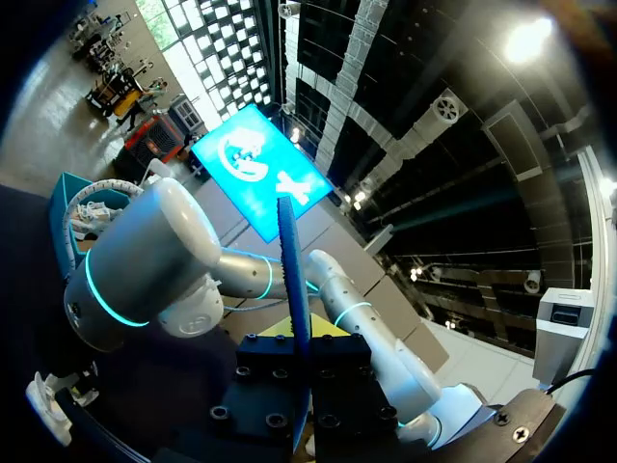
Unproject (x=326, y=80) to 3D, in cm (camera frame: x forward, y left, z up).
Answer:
(418.4, -51.9, 407.8)

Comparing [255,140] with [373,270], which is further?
[373,270]

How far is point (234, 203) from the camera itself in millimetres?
1407

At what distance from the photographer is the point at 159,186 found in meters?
0.126

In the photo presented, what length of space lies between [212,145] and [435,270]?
25.729ft

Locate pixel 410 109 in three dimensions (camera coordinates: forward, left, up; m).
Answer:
(3.378, -2.250, 2.753)

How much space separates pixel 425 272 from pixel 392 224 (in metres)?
2.498

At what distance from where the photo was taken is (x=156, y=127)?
1.942m

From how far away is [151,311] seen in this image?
0.423ft

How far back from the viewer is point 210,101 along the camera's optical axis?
4.758 m

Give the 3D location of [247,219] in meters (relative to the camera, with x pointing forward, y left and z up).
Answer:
(1.418, 0.424, 0.121)

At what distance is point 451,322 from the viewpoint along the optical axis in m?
5.898

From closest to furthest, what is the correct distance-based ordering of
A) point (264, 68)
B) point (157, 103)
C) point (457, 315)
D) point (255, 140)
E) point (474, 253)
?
point (255, 140), point (157, 103), point (474, 253), point (264, 68), point (457, 315)

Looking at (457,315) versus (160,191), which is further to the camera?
(457,315)

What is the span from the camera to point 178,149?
241.3cm

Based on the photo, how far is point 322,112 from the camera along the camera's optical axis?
5623 mm

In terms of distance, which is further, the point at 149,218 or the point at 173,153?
the point at 173,153

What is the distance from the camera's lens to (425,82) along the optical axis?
258.4cm

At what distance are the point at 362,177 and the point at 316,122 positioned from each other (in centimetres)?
243.4

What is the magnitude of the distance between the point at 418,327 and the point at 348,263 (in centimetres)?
116.1

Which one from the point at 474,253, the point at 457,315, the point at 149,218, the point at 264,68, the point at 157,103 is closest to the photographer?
the point at 149,218

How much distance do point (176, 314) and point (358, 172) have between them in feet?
23.103

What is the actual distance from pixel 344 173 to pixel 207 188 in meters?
5.785
